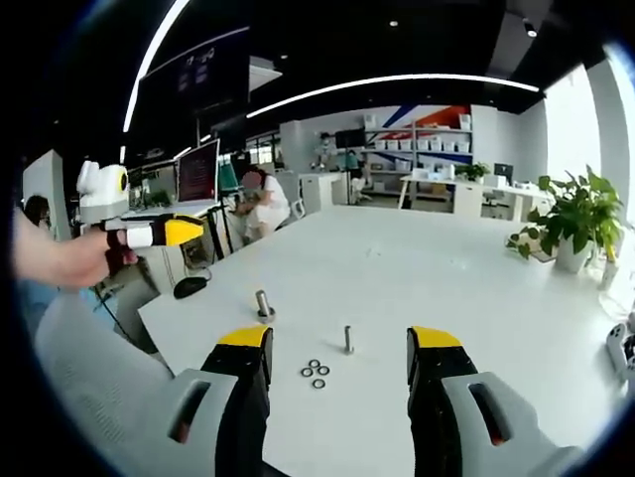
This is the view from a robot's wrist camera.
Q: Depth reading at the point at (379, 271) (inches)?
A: 21.8
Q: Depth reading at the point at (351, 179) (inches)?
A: 179.6
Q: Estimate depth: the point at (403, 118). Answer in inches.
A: 187.2
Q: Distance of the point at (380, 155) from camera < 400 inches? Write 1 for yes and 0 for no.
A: 1
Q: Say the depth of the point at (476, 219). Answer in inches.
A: 36.7
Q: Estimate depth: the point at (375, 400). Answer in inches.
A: 8.7
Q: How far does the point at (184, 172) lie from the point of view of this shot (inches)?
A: 30.3
